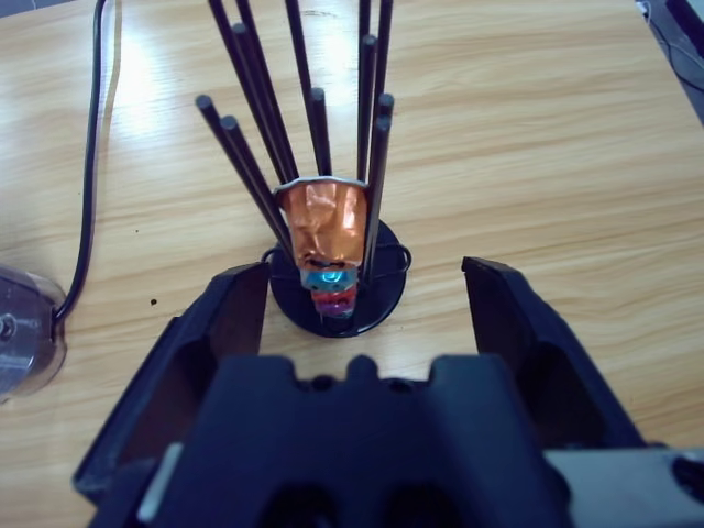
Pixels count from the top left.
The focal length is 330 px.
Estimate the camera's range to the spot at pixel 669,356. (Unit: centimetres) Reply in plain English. The photo places the spot at pixel 669,356 at a depth of 26.3 cm.
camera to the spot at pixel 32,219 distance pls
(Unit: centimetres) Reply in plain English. The range from the camera to the spot at pixel 32,219 is 27.2 cm.
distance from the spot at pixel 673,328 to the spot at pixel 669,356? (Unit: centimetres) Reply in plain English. As the crow flies, the spot at pixel 673,328 to the spot at pixel 669,356 is 2.5 cm.
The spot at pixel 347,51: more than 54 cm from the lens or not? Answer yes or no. no
